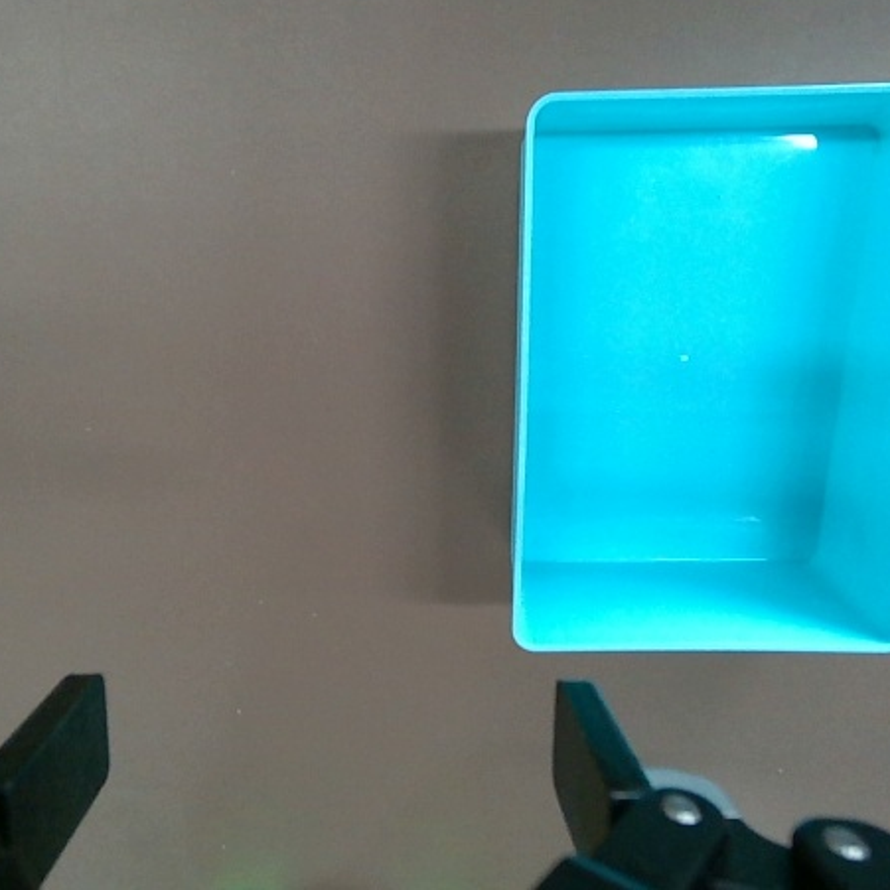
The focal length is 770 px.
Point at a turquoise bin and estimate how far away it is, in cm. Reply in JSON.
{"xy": [752, 267], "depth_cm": 49.3}
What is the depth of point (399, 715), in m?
0.605
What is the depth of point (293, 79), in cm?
47.8
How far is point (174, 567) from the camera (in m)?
0.578
